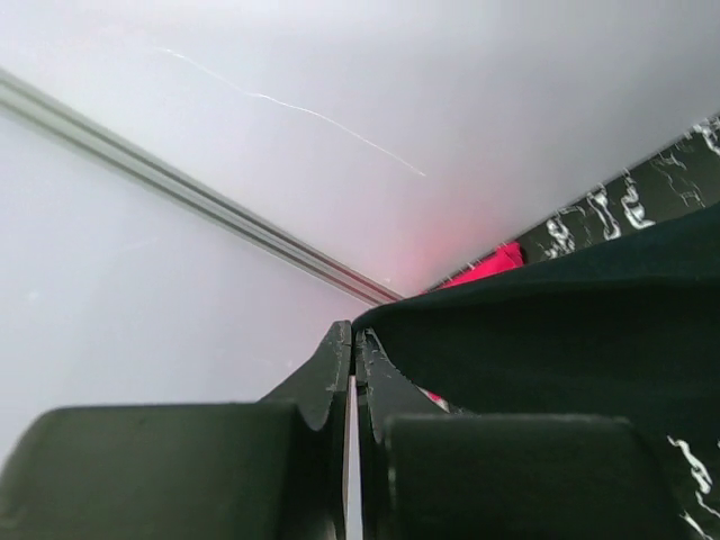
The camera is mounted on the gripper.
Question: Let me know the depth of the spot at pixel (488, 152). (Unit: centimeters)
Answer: 60.9 cm.

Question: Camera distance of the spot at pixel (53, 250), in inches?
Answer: 17.2 in.

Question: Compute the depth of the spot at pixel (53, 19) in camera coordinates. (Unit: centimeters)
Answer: 43.0 cm.

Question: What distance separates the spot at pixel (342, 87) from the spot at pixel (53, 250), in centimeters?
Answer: 35.7 cm.

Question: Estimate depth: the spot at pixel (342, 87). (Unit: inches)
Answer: 20.2 in.

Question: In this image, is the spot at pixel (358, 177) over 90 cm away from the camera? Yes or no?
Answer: No.

